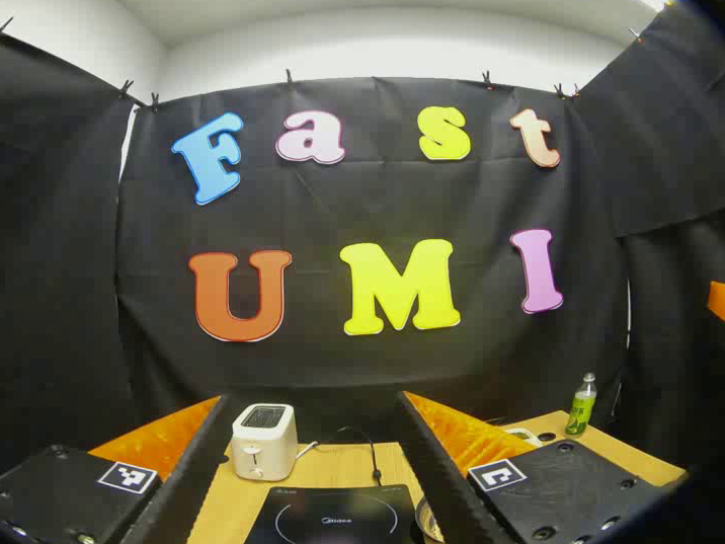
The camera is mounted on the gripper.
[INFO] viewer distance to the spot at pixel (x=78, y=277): 25.5 inches
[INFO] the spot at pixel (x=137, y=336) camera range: 31.2 inches
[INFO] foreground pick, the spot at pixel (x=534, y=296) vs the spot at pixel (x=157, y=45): The spot at pixel (x=534, y=296)
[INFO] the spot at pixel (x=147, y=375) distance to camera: 30.9 inches
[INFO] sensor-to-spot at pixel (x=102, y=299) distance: 28.2 inches
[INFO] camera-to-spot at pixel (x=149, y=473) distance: 2.4 inches
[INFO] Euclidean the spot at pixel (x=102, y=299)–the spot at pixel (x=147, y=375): 11.7 inches
